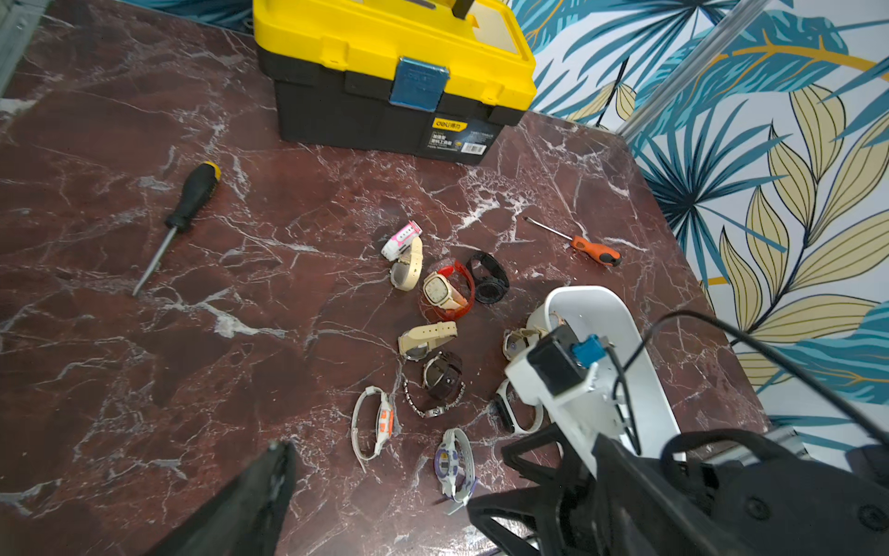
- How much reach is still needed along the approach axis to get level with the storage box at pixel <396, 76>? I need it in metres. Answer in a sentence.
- Ignoring sideways offset, the storage box at pixel <396, 76> is ahead of the fingertips along the tool axis by 0.374 metres.
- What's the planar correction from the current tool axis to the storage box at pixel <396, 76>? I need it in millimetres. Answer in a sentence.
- The sideways and vertical offset from the gripper's axis to the storage box at pixel <396, 76> is 57 millimetres left and 121 millimetres up.
